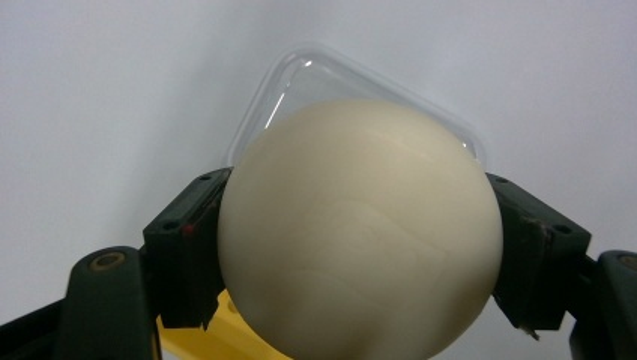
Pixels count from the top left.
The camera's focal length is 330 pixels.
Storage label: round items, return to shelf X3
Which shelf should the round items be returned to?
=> Shelf X3
The ball located at (359,231) is how far from the tray located at (218,338)?
=> around 19.2 cm
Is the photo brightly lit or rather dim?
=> It is rather dim, with soft grey light.
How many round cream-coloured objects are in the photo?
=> There is one round cream-coloured object.
Estimate the distance from the camera to the tray located at (218,338).
=> around 21.7 cm
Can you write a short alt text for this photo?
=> A dark gripper holds a smooth, pale round object above a clear plastic container on a light surface.
Pick the nearer of the surface at (615,42) and the surface at (567,272).
=> the surface at (567,272)
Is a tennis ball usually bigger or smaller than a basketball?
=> A tennis ball is smaller than a basketball.
Tell which is farther away: the ball located at (359,231) or the surface at (562,204).
=> the surface at (562,204)
